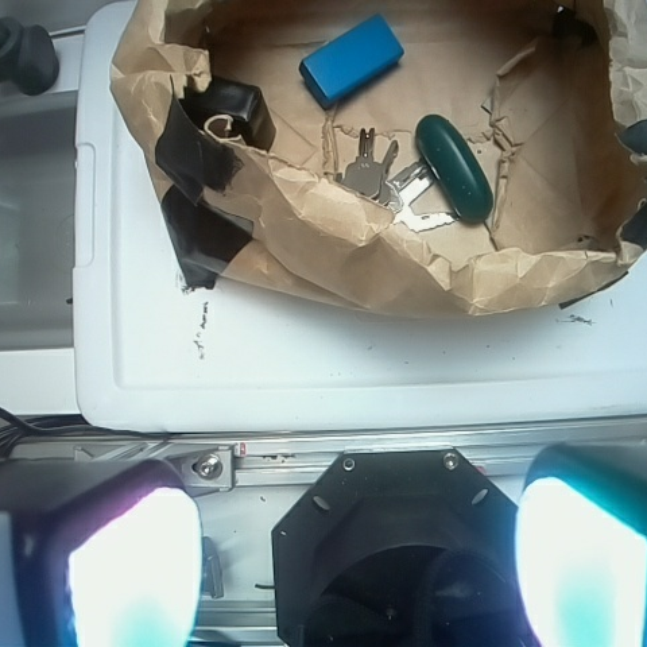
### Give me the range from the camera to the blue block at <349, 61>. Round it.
Looks like 27 cm.

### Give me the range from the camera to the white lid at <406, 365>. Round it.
Looks like 28 cm.

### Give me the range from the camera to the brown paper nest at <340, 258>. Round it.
Looks like 18 cm.

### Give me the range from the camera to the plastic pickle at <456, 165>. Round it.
Looks like 27 cm.

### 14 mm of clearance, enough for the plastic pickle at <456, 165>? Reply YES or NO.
NO

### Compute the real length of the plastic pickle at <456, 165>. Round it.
It's 7 cm long.

